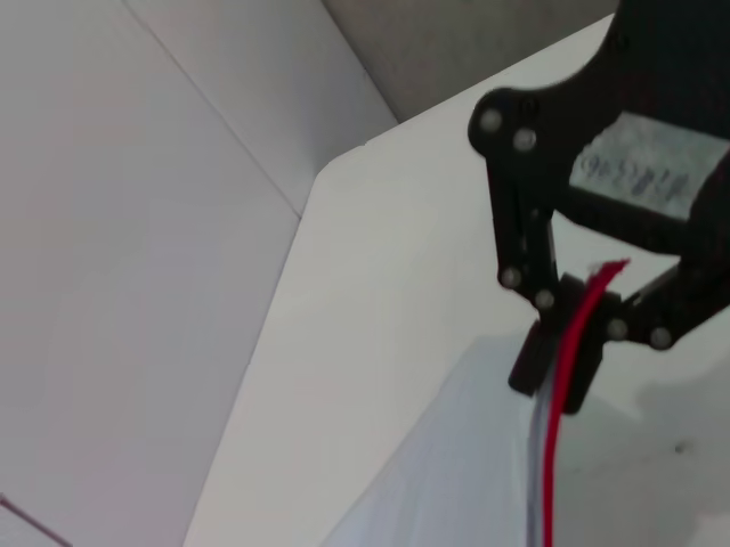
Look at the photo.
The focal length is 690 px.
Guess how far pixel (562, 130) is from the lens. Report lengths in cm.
7.5
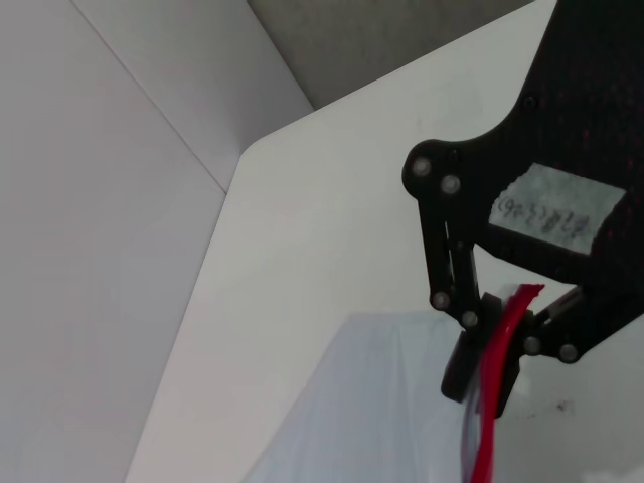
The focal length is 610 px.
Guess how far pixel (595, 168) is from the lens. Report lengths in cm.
7.4
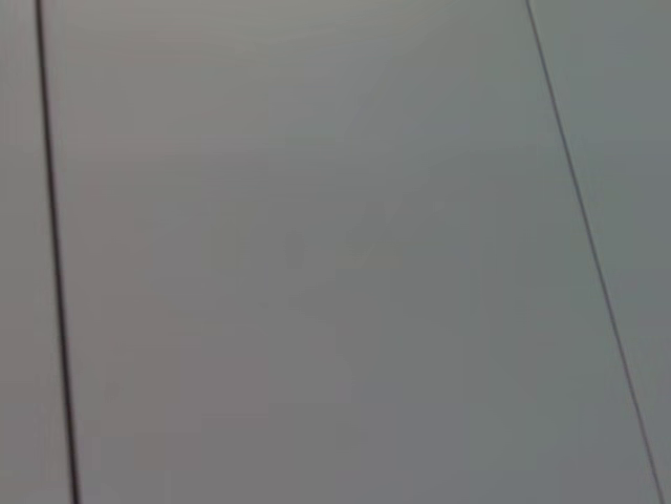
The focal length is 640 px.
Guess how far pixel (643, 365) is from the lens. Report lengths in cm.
43.8
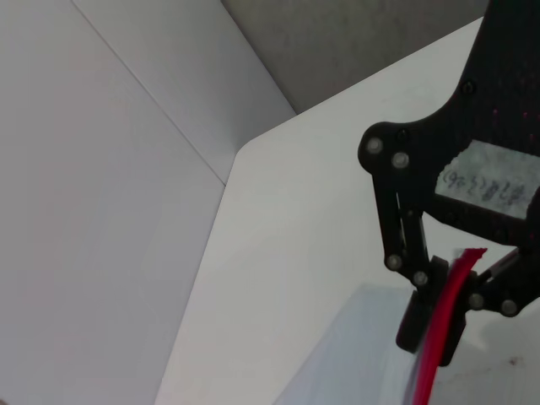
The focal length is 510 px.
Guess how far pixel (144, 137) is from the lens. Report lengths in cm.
32.0
